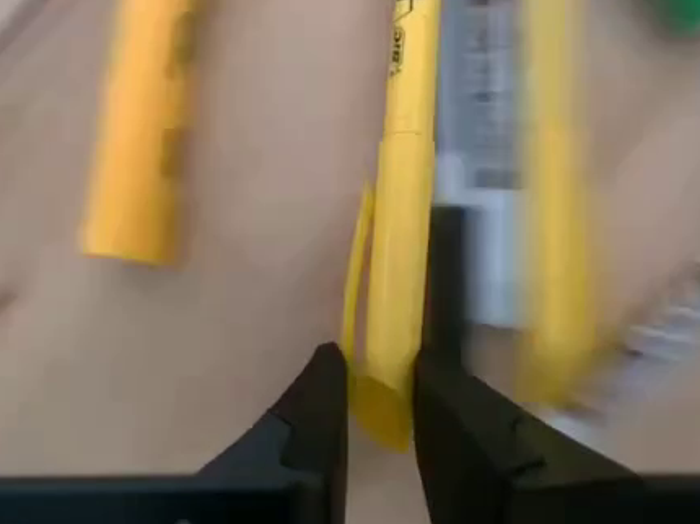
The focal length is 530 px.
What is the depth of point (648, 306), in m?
0.128
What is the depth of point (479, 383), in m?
0.087
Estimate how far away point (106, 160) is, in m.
0.113
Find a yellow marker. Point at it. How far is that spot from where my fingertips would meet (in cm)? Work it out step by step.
Where the fingertips would meet: pixel (383, 375), depth ≈ 11.0 cm
Yellow marker: pixel (132, 202), depth ≈ 11.4 cm
Ahead = object depth − fingertip depth = 11.4 − 11.0 = 0.4 cm
Right of the fingertips ≈ -5.4 cm
Down from the fingertips ≈ -3.7 cm
Total distance = √(ahead² + right² + down²) = √(0.4² + (-5.4)² + (-3.7)²) = 6.6 cm
